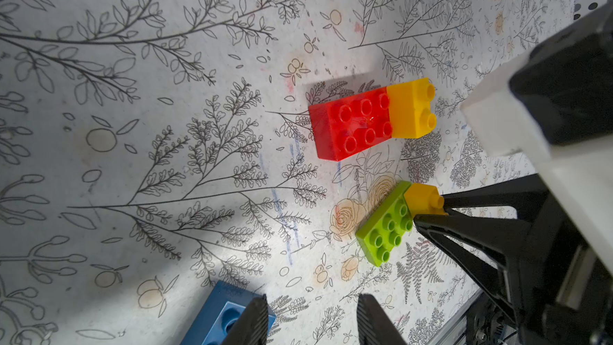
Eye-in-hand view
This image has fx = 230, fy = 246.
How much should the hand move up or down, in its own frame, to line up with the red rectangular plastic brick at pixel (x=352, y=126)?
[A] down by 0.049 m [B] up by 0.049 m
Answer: B
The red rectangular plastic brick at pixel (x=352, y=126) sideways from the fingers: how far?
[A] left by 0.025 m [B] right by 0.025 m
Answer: B
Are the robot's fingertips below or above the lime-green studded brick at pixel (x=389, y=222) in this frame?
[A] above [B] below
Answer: B
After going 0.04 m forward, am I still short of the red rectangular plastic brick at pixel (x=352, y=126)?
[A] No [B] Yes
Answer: B
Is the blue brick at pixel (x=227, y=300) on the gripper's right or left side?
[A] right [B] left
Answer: B
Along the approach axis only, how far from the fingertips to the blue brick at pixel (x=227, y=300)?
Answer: 0.011 m
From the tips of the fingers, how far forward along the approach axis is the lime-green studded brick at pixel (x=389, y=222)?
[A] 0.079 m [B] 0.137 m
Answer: A
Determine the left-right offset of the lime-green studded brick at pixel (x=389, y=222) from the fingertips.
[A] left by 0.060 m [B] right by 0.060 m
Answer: B
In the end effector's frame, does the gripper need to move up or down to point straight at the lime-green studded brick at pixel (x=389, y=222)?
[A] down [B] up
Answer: A
